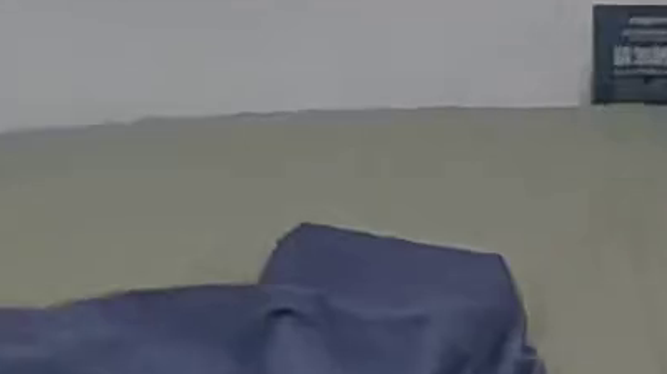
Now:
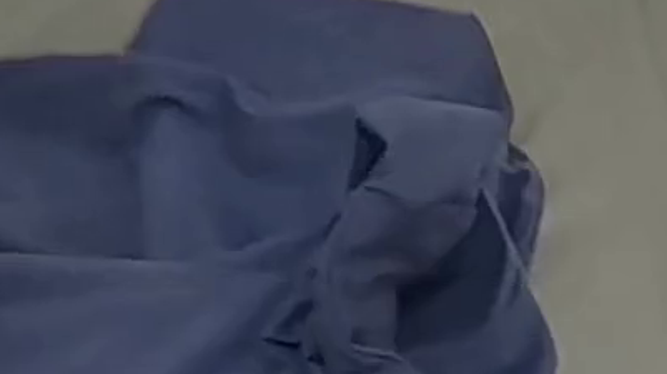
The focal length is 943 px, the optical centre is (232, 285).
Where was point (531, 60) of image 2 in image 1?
[543, 286]
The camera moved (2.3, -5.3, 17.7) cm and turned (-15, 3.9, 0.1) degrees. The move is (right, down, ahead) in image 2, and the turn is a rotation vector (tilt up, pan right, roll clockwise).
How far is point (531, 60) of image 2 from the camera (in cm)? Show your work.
Match in image 1: (543, 286)
Lens distortion: too large to triangulate
Depth ~ 47.9 cm
